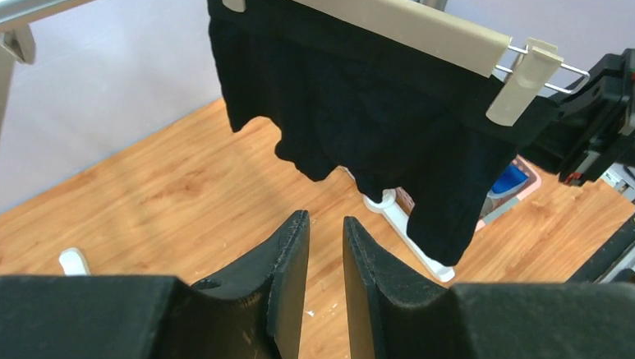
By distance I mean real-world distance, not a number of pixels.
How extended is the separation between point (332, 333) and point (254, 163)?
13.53 inches

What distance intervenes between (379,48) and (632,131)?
18.6 centimetres

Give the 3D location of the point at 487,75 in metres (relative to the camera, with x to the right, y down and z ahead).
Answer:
(0.113, -0.070, 0.234)

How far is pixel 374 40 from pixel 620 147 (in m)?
0.202

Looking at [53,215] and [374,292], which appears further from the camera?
[53,215]

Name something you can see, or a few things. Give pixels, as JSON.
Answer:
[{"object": "hanger bar", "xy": [378, 12]}]

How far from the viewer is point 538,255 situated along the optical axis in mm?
632

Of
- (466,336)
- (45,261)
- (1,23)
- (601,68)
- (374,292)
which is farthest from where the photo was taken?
(45,261)

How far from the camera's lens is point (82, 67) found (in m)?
0.542

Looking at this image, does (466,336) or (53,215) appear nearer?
(466,336)

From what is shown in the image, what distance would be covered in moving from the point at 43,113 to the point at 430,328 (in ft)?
2.285

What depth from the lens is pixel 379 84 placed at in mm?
285

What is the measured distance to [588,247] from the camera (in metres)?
0.639

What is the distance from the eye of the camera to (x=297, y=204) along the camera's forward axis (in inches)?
26.32

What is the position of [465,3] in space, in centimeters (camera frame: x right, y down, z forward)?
(36.2, -43.0, 85.3)

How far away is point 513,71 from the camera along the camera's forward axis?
22.0 centimetres

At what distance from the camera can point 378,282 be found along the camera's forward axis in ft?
0.259

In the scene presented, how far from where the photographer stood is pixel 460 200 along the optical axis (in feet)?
1.032
